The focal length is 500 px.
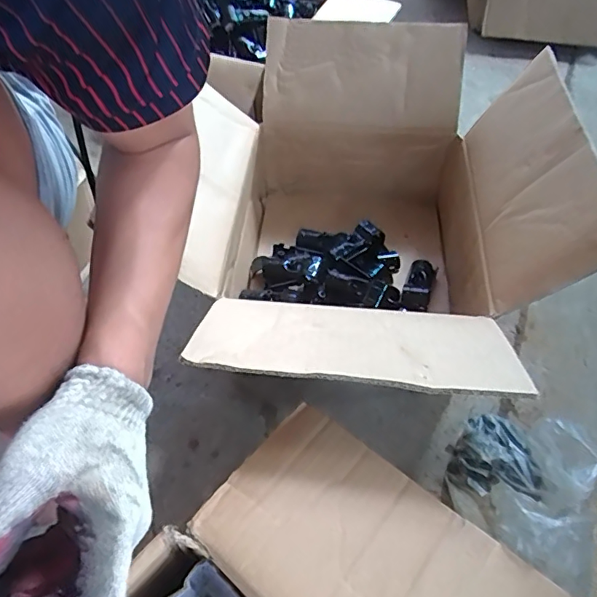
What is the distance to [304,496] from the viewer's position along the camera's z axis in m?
0.375

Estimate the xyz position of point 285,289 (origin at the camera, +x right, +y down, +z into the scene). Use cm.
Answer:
(-1.7, -1.2, 64.9)

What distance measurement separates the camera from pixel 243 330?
42.4 cm

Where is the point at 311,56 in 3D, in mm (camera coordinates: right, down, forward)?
(18, -333, 683)

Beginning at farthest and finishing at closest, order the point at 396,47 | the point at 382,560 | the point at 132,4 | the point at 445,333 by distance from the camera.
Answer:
the point at 396,47
the point at 445,333
the point at 382,560
the point at 132,4

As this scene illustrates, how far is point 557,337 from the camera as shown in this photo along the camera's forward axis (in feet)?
2.064

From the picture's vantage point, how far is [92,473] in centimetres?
27.2

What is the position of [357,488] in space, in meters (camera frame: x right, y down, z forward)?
(0.045, 0.146, 0.380)

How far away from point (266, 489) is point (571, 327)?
47.7 cm

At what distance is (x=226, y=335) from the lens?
40.9 cm

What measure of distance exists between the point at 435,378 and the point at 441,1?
134.4cm

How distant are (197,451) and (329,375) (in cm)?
25.4

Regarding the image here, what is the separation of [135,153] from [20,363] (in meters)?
0.185

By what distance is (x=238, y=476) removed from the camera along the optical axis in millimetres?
386

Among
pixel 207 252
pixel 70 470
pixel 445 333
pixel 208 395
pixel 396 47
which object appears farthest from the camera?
pixel 396 47

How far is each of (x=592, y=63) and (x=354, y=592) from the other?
4.022 feet

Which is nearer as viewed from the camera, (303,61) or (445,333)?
(445,333)

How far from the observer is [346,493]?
377 millimetres

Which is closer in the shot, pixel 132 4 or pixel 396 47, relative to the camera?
pixel 132 4

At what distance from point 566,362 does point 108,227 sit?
0.545 m

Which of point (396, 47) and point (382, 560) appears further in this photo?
point (396, 47)

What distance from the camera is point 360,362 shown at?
377mm

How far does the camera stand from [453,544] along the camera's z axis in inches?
14.00
